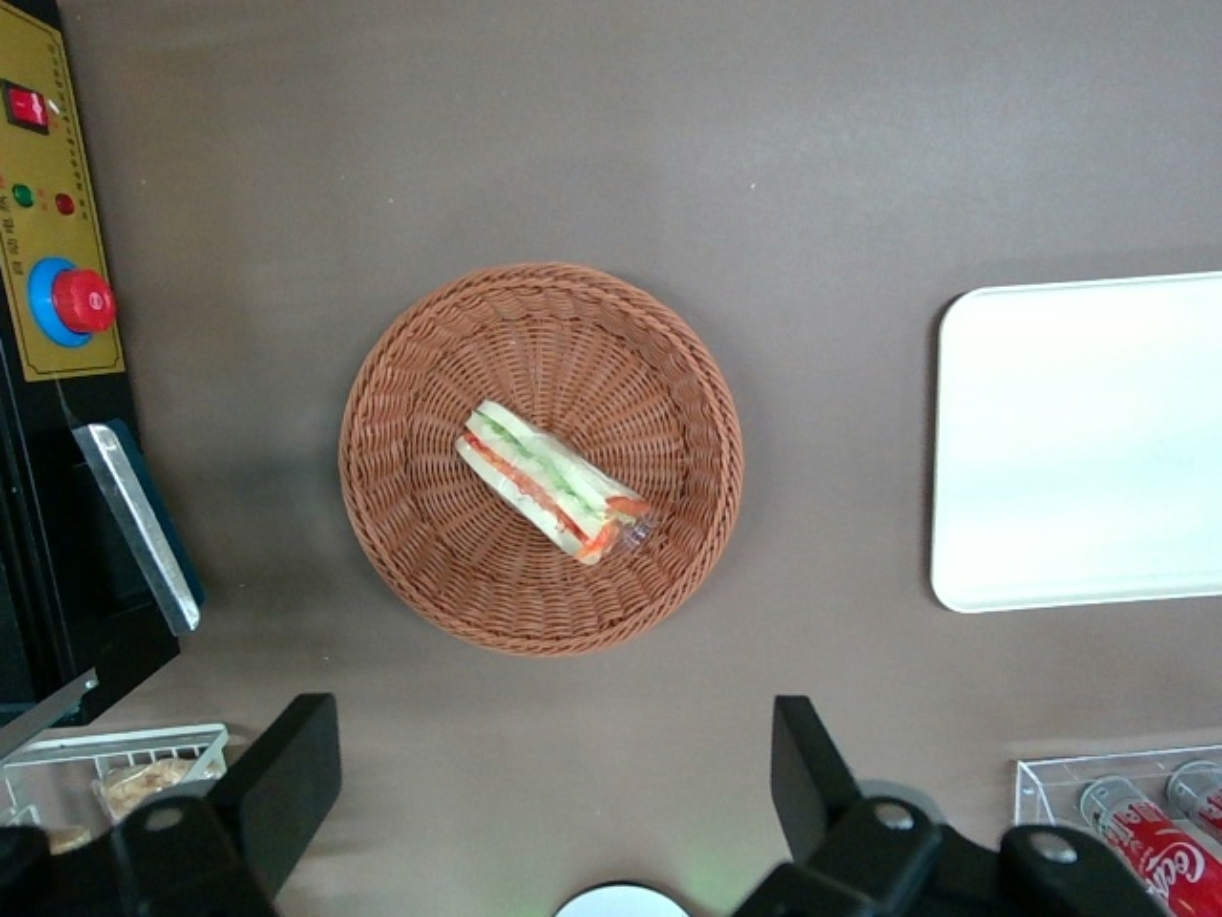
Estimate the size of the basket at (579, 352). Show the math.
Actual size ≈ 29.0 cm
Opposite edges: (340, 459), (741, 459)
Size in pixels = 741 - 340 = 401 px
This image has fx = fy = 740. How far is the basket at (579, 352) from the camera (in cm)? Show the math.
Depth = focal length × actual size / size in pixels = 740 × 29.0 / 401 = 53.5 cm
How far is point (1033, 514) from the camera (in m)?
0.605
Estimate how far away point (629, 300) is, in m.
0.509
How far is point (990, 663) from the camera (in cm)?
63.9
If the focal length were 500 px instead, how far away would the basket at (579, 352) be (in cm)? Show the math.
Depth = focal length × actual size / size in pixels = 500 × 29.0 / 401 = 36.2 cm
